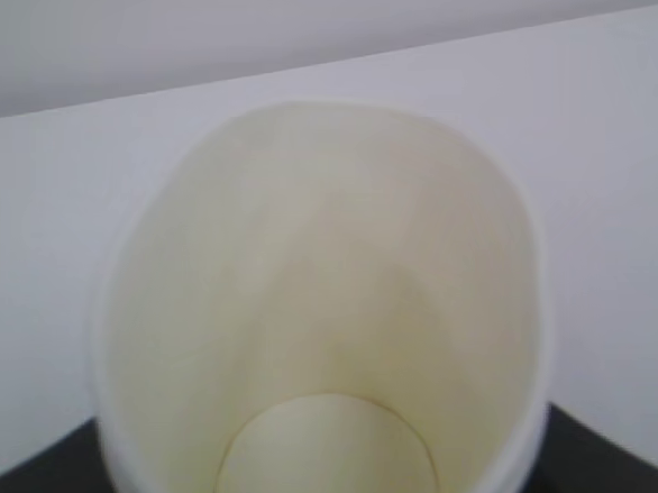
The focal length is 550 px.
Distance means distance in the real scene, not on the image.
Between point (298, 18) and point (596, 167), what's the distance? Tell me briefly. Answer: About 7.4 inches.
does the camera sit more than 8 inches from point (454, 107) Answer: Yes
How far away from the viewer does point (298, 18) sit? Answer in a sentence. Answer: I'd estimate 12.9 inches.
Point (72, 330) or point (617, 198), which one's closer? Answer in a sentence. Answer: I'd say point (72, 330).
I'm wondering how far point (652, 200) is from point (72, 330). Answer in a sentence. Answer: I get 8.7 inches.
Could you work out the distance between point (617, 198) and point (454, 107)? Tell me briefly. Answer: 3.7 inches or so.
